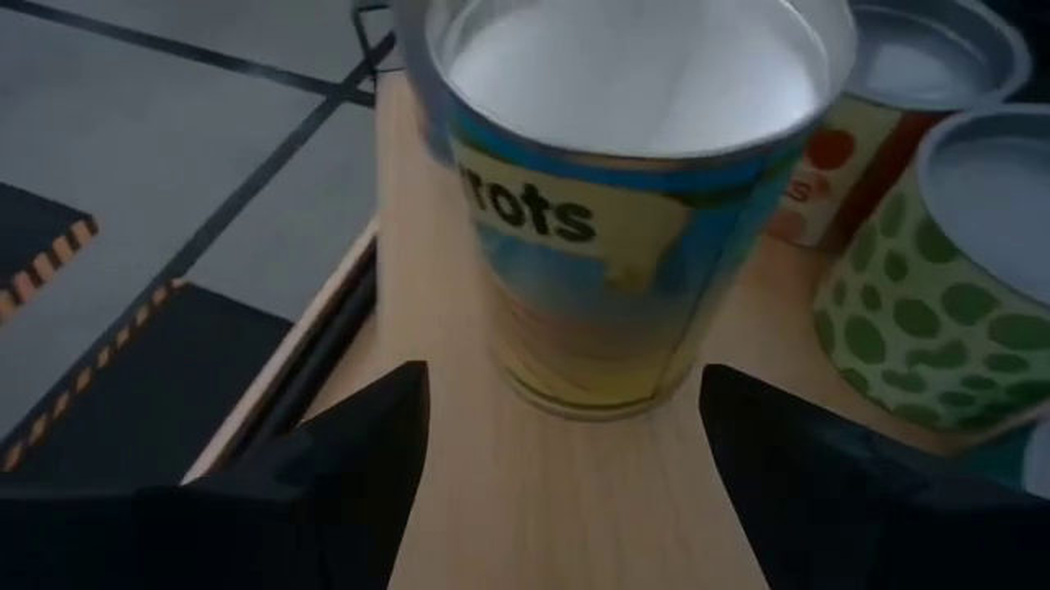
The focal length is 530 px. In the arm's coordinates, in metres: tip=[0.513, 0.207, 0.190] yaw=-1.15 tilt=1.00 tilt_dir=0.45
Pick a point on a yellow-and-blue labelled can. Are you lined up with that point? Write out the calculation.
Yellow-and-blue labelled can: pixel (616, 246)
Going straight down, the gripper lands at: (573, 467)
Error right in the image ≈ 0.006 m
Error up in the image ≈ 0.008 m
Image right, in the arm's axes = (cos(yaw), sin(yaw)) = (cos(-1.15), sin(-1.15)) = (0.408, -0.913)
Image up, in the arm's axes = (-sin(yaw), cos(yaw)) = (0.913, 0.408)
Move = error right × image right + error up × image up = 0.006 × (0.408, -0.913) + 0.008 × (0.913, 0.408) = (0.010, -0.002) m
Target = tip + move = (0.513, 0.207) + (0.010, -0.002) = (0.523, 0.205) m
Distance to move = √(0.010² + (-0.002)²) = 0.010 m
Lined up (within 0.02 m)? 0.010 < 0.02, so yes
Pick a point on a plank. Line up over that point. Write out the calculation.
Plank: pixel (478, 494)
Going straight down, the gripper lands at: (573, 467)
Error right in the image ≈ -0.026 m
Error up in the image ≈ -0.007 m
Image right, in the arm's axes = (cos(yaw), sin(yaw)) = (cos(-1.15), sin(-1.15)) = (0.408, -0.913)
Image up, in the arm's axes = (-sin(yaw), cos(yaw)) = (0.913, 0.408)
Move = error right × image right + error up × image up = -0.026 × (0.408, -0.913) + (-0.007) × (0.913, 0.408) = (-0.017, 0.021) m
Target = tip + move = (0.513, 0.207) + (-0.017, 0.021) = (0.496, 0.228) m
Distance to move = √((-0.017)² + 0.021²) = 0.027 m
Lined up before the move (within 0.02 m)? 0.027 ≥ 0.02, so no
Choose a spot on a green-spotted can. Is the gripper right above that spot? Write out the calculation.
Green-spotted can: pixel (944, 279)
Going straight down, the gripper lands at: (573, 467)
Error right in the image ≈ 0.080 m
Error up in the image ≈ 0.021 m
Image right, in the arm's axes = (cos(yaw), sin(yaw)) = (cos(-1.15), sin(-1.15)) = (0.408, -0.913)
Image up, in the arm's axes = (-sin(yaw), cos(yaw)) = (0.913, 0.408)
Move = error right × image right + error up × image up = 0.080 × (0.408, -0.913) + 0.021 × (0.913, 0.408) = (0.052, -0.064) m
Target = tip + move = (0.513, 0.207) + (0.052, -0.064) = (0.565, 0.143) m
Distance to move = √(0.052² + (-0.064)²) = 0.082 m
Lined up (within 0.02 m)? 0.082 ≥ 0.02, so no
